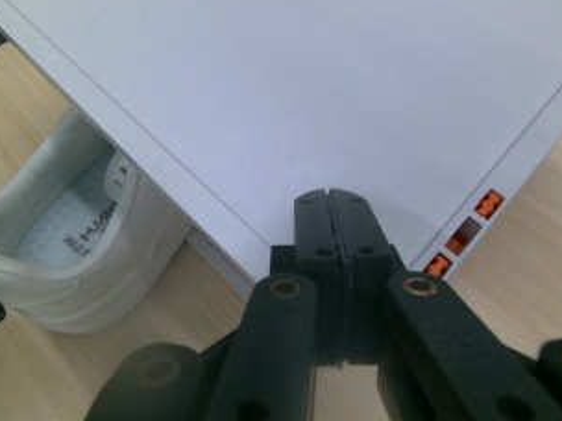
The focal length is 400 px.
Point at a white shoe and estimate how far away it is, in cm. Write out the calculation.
Pixel: (67, 242)
Edge pixels: (15, 177), (133, 304)
Size in pixels = √((133 − 15)² + (304 − 177)²) = 173 px
Actual size ≈ 10.5 cm
Depth = focal length × actual size / size in pixels = 400 × 10.5 / 173 = 24.3 cm
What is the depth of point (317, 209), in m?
0.094
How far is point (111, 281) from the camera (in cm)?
23.0
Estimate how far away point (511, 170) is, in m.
0.126
